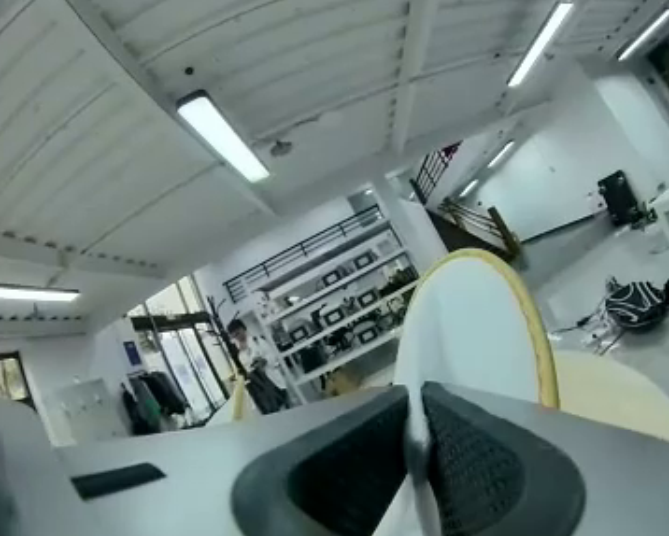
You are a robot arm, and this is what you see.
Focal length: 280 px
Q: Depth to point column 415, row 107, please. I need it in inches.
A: The camera is separated from point column 415, row 107 by 123.7 in.
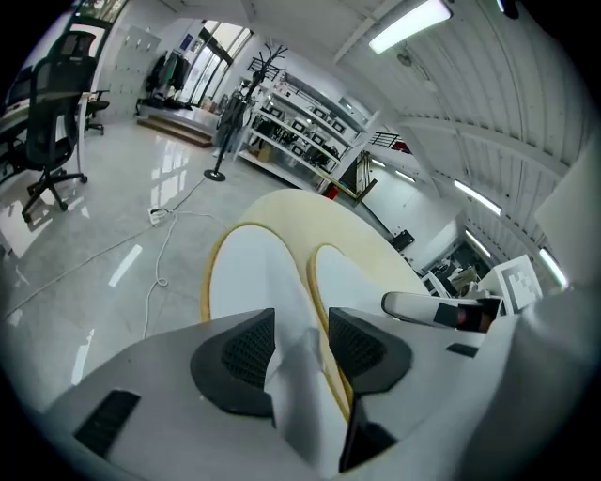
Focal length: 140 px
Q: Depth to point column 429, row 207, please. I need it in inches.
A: The camera is separated from point column 429, row 207 by 160.9 in.
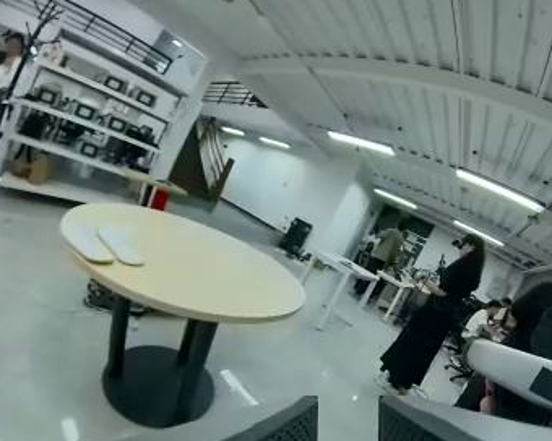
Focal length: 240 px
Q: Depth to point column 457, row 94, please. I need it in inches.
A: The camera is separated from point column 457, row 94 by 73.0 in.
